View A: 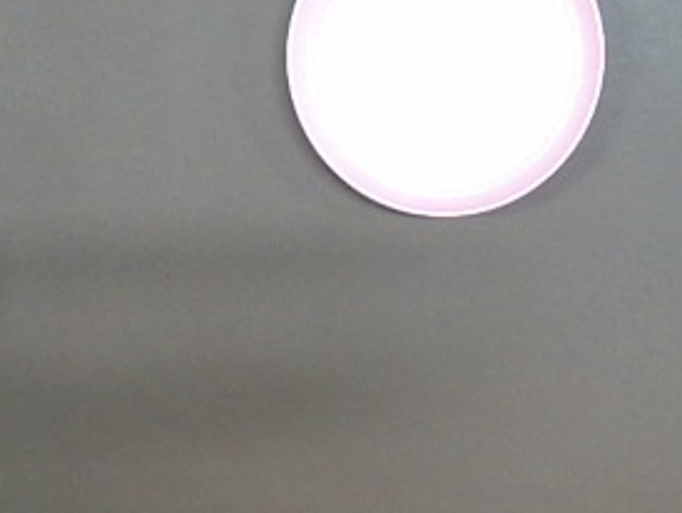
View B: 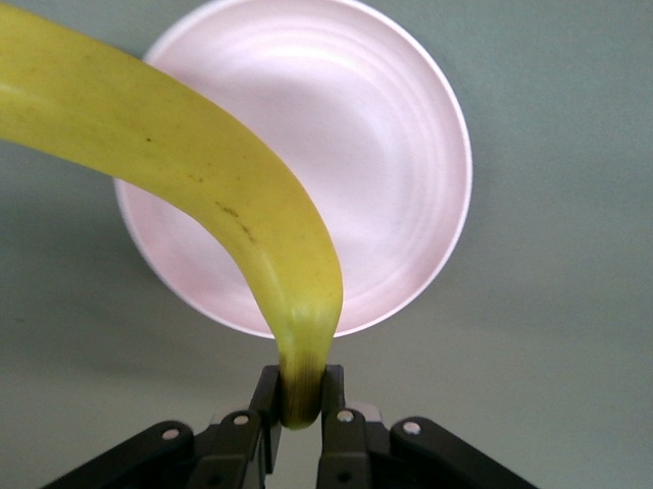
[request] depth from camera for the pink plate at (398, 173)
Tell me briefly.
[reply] 22.9 cm, roughly.
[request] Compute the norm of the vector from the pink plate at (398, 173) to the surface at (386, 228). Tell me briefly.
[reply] Looks like 3.4 cm.
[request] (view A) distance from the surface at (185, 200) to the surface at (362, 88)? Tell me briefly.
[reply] Around 13.9 cm.
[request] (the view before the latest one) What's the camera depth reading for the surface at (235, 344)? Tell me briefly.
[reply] Roughly 65.8 cm.
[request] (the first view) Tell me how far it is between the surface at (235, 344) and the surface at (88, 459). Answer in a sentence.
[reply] It comes to 13.4 cm.
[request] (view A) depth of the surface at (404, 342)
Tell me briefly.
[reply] Depth: 65.0 cm.
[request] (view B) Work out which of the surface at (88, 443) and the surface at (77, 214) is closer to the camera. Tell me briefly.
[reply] the surface at (77, 214)
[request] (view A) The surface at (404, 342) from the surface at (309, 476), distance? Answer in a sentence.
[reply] It comes to 11.7 cm.
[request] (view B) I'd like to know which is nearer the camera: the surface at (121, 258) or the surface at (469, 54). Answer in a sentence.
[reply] It looks like the surface at (469, 54) is nearer.
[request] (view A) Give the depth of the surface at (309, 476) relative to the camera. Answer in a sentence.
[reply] It's roughly 66.9 cm from the lens.
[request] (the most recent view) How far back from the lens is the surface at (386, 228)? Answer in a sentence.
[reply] I'd say 24.1 cm.
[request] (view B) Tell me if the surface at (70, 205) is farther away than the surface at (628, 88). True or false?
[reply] true
